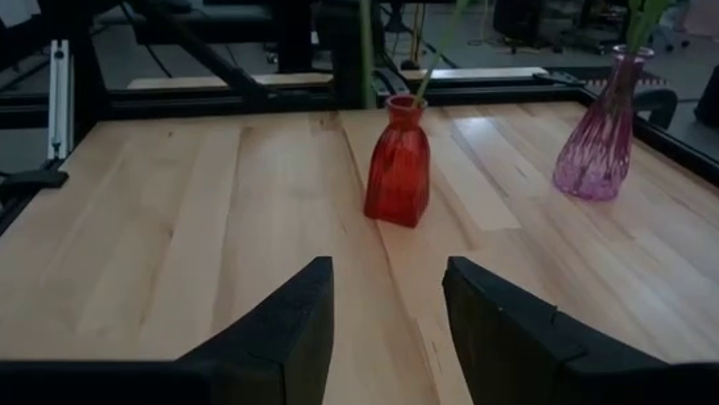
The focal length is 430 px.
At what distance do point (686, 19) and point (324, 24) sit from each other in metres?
5.132

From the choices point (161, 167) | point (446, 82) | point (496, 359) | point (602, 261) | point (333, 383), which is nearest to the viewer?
point (496, 359)

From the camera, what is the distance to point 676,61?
364.9 cm

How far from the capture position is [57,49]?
1.659 feet

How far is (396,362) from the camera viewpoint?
10.81 inches

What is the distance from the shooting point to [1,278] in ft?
1.062

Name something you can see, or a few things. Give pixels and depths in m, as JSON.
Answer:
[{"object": "red vase", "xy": [398, 161], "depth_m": 0.372}]

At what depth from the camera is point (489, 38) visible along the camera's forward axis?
14.303ft

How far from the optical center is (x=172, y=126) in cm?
56.1

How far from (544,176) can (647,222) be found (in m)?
0.108

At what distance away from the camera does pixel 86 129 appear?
53.8 cm

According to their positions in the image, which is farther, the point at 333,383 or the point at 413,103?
the point at 413,103

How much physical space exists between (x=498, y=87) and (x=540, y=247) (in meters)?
0.374

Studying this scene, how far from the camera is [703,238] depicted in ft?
1.285

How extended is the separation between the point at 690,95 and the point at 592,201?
132.45 inches

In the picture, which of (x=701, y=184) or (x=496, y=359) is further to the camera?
(x=701, y=184)

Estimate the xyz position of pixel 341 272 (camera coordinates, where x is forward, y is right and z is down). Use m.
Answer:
(0.341, -0.015, 0.056)

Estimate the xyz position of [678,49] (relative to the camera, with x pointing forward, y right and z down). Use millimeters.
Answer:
(3981, 2981, -1431)
